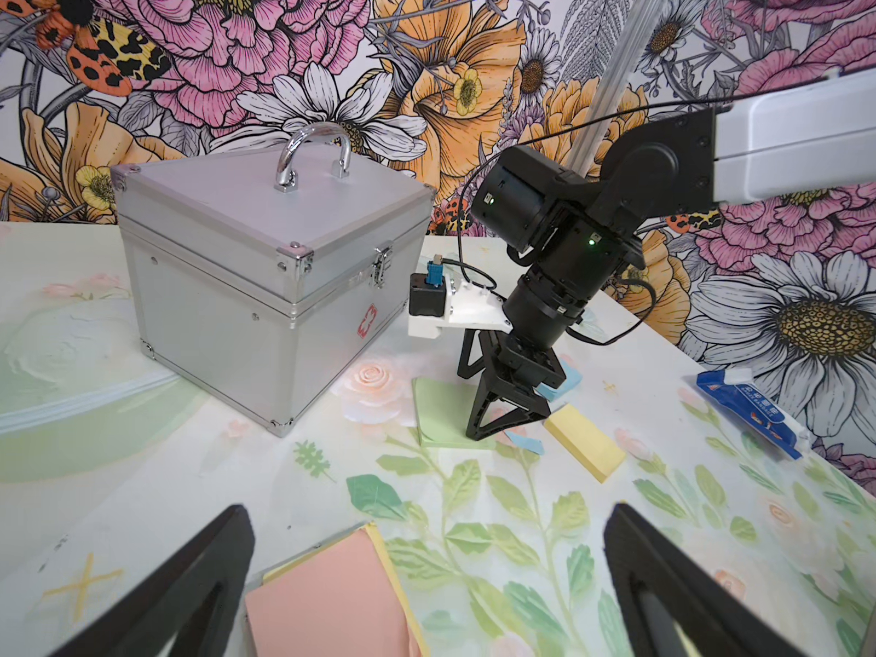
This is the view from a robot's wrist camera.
Query: Can you tell which is nearer the fingertips, the silver case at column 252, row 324 or the green square?
Result: The silver case.
